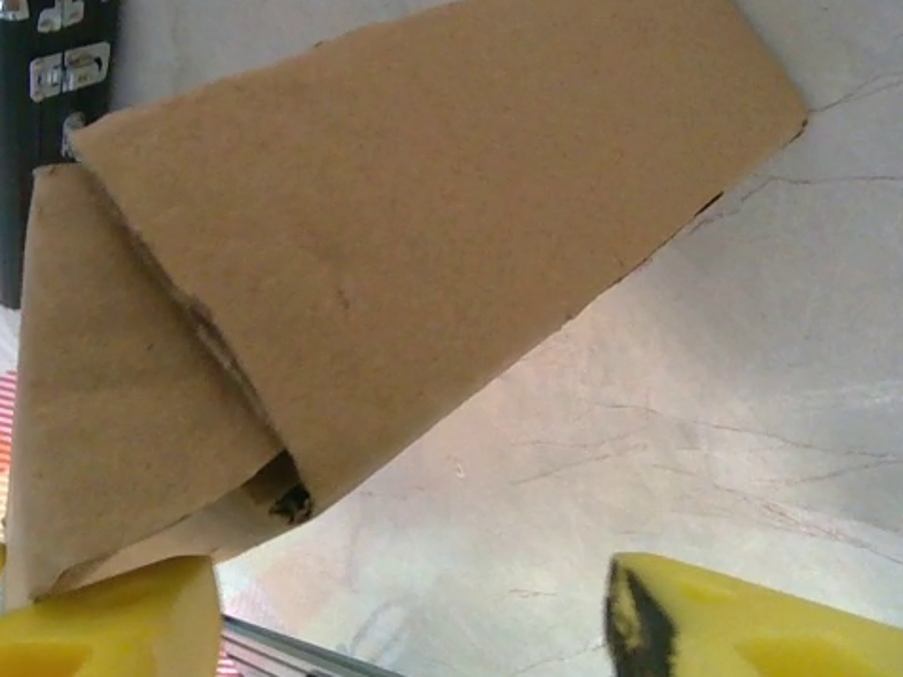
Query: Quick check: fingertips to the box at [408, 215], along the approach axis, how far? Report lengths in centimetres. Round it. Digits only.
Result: 3
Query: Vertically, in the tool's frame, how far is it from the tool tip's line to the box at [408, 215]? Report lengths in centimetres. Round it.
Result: 4 up
